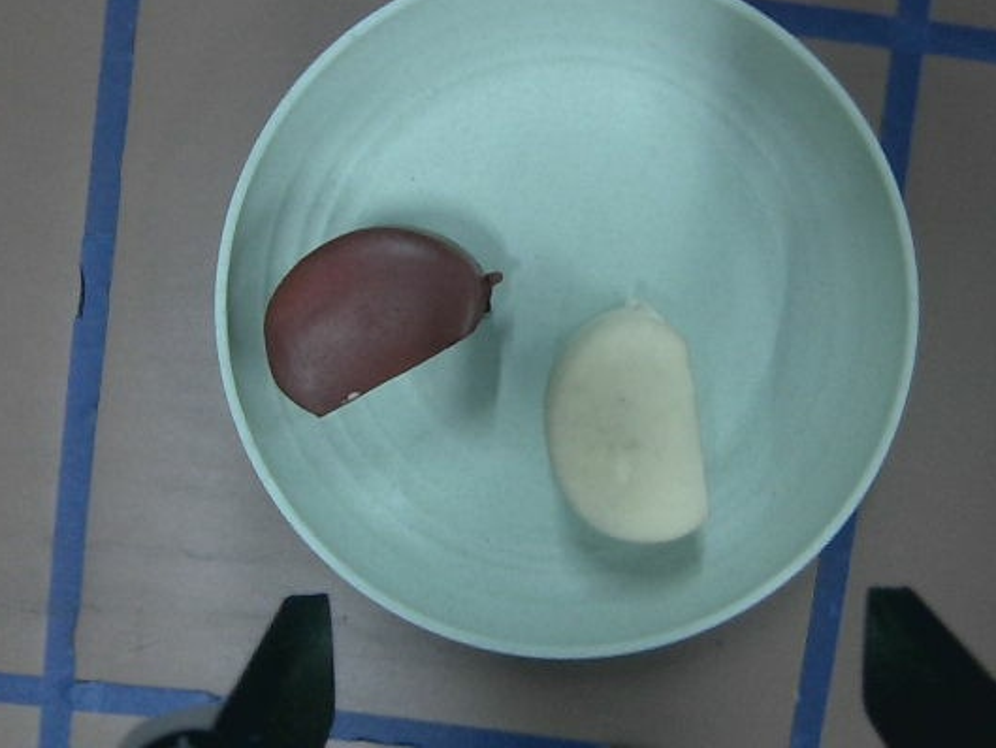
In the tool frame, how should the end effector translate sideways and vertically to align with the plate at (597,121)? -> right: 1.0 centimeters and up: 10.0 centimeters
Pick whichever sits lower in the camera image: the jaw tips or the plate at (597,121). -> the jaw tips
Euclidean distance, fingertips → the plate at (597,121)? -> 15.4 centimeters
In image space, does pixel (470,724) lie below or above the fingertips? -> below
